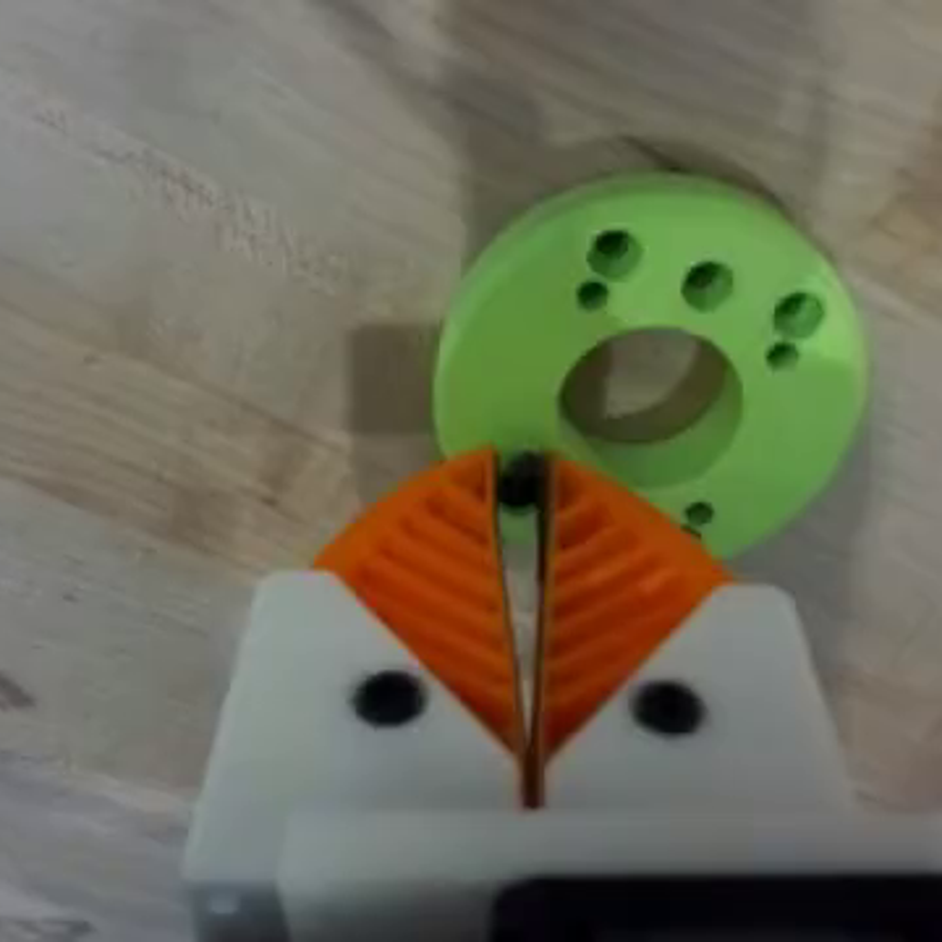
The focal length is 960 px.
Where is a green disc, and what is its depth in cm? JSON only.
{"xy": [655, 249], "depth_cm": 17.9}
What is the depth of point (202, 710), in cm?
26.6
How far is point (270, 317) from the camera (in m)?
0.20
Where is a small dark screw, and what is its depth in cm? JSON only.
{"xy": [388, 697], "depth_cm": 14.6}
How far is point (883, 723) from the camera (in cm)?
27.5
